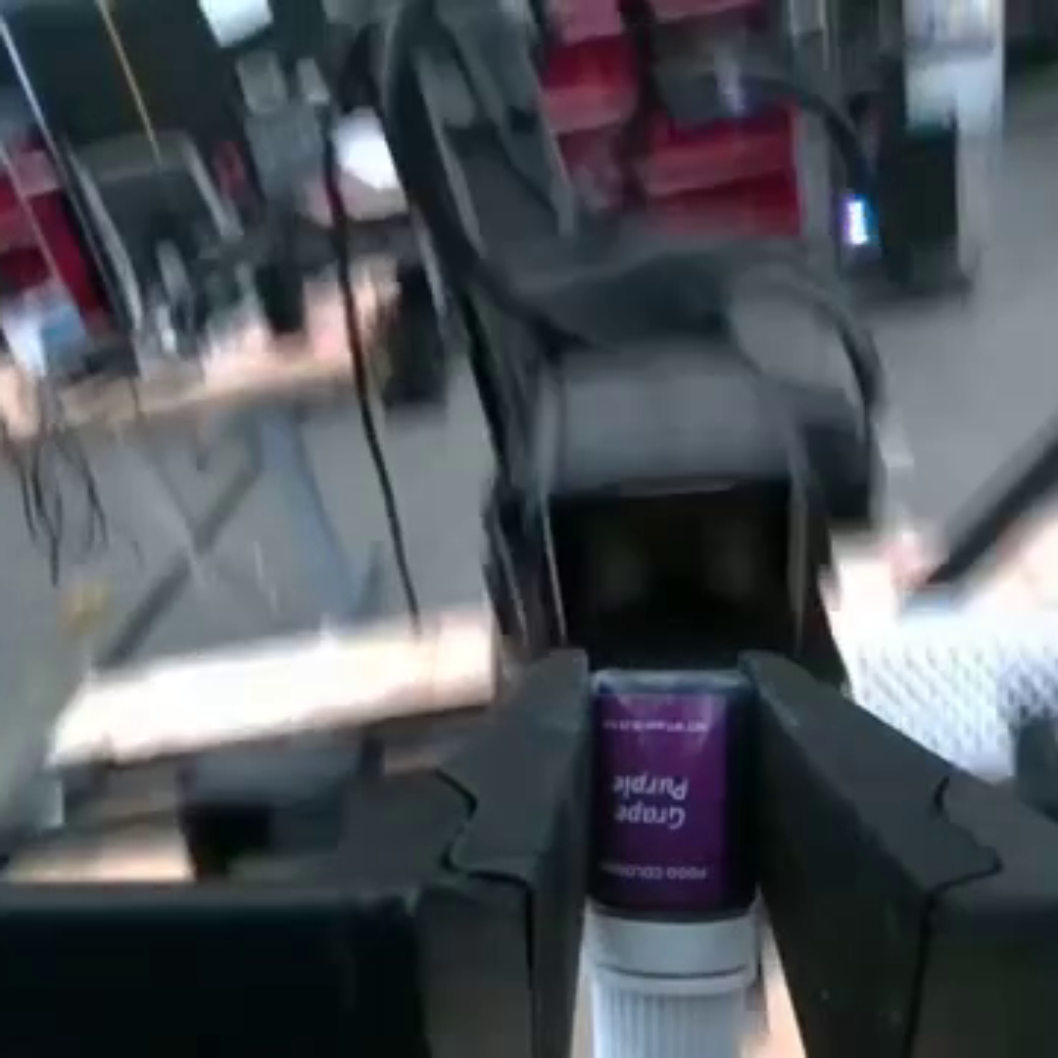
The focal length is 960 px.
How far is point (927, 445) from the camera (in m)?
2.756
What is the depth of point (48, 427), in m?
1.766
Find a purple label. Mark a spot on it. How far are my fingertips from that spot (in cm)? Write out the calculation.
Where the fingertips would meet: pixel (669, 704), depth ≈ 11.0 cm
Purple label: pixel (662, 777), depth ≈ 9.2 cm
Ahead = object depth - fingertip depth = 9.2 - 11.0 = -1.8 cm
Right of the fingertips ≈ -0.2 cm
Down from the fingertips ≈ 0.4 cm
Distance = √(ahead² + right² + down²) = √((-1.8)² + (-0.2)² + 0.4²) = 1.9 cm
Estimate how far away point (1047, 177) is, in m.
4.068
